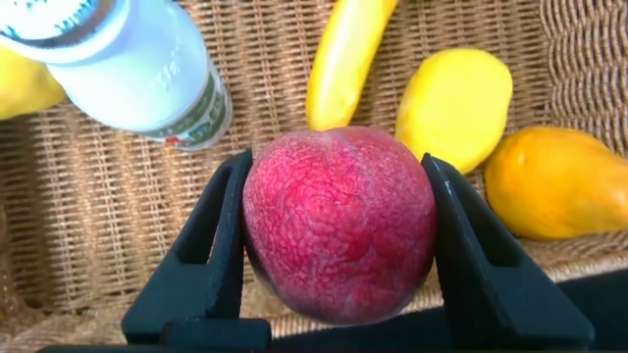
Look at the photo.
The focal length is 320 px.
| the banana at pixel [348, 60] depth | 189mm. |
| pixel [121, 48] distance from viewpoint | 82mm. |
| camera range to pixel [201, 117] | 136mm. |
